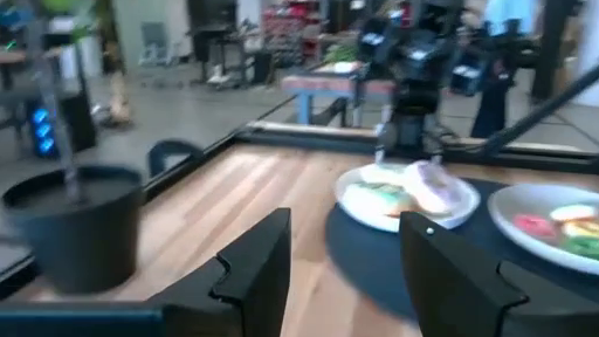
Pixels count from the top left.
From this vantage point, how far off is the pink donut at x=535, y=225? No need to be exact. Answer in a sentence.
Seen from the camera, the pink donut at x=535, y=225 lies at a depth of 18 in.
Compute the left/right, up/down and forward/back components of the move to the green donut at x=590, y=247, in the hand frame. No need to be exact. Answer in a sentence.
The displacement from the fingertips to the green donut at x=590, y=247 in the end-effector frame is 11 in right, 7 in down and 10 in forward.
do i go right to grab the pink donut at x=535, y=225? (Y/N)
Y
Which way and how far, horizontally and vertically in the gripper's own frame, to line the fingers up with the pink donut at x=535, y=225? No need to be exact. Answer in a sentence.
To center the pink donut at x=535, y=225 on the tool axis, the gripper moves 10 in right and 7 in down.
